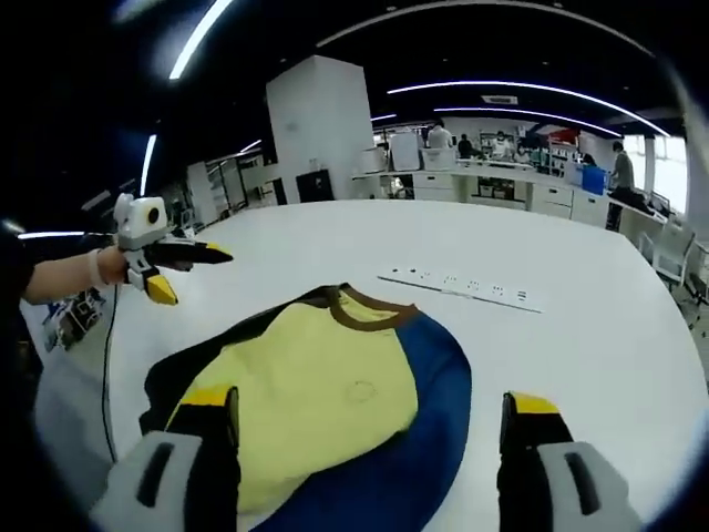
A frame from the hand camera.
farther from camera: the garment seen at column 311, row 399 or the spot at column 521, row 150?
the spot at column 521, row 150
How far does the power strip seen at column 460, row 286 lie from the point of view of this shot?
approx. 36.4 centimeters
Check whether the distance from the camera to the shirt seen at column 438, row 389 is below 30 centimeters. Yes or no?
yes
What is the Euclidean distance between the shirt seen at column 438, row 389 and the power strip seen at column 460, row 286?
approx. 21.3 centimeters
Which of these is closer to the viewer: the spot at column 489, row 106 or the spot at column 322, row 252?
the spot at column 322, row 252
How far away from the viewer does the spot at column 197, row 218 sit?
approx. 444.3 centimeters
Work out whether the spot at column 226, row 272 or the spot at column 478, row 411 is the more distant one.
the spot at column 226, row 272
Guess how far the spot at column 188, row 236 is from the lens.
approx. 112.9 centimeters
